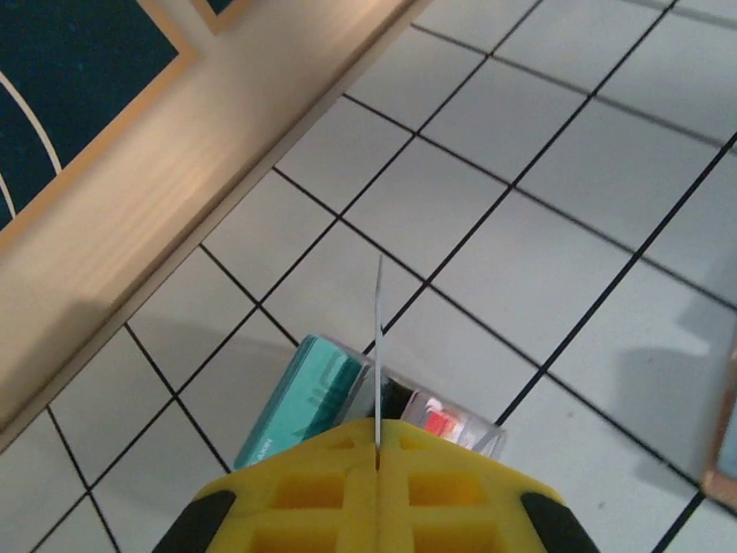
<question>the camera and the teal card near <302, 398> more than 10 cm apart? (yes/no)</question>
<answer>yes</answer>
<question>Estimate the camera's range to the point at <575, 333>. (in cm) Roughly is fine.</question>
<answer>29 cm</answer>
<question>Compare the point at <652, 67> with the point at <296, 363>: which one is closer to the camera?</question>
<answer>the point at <296, 363></answer>
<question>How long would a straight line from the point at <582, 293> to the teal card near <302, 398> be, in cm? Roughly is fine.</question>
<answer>19 cm</answer>
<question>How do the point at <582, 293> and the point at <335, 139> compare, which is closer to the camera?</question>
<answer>the point at <582, 293></answer>
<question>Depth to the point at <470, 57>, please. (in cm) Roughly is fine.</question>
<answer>41 cm</answer>
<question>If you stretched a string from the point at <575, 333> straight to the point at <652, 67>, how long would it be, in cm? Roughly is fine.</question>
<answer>22 cm</answer>
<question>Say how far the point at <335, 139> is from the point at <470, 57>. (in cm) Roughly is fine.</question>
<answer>14 cm</answer>
